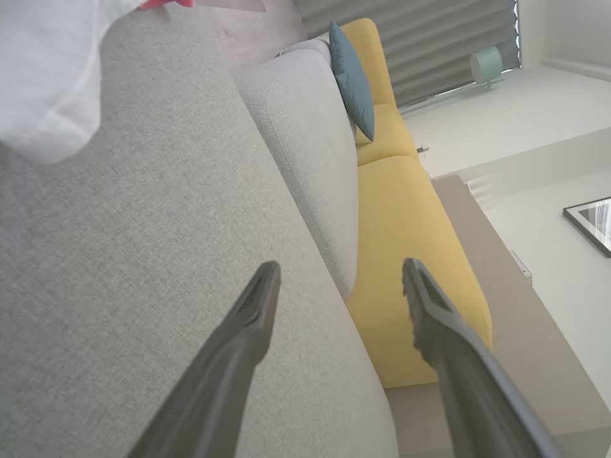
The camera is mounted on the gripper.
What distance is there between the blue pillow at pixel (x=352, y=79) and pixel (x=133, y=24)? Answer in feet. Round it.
5ft
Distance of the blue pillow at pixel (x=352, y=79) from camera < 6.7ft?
Yes
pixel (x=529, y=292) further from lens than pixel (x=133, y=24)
Yes
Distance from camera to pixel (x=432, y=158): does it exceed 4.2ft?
Yes
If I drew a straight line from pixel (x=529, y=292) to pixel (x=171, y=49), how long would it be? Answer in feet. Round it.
4ft
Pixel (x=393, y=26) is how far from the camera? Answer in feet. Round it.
10ft
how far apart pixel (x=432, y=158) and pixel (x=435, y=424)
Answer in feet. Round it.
6ft
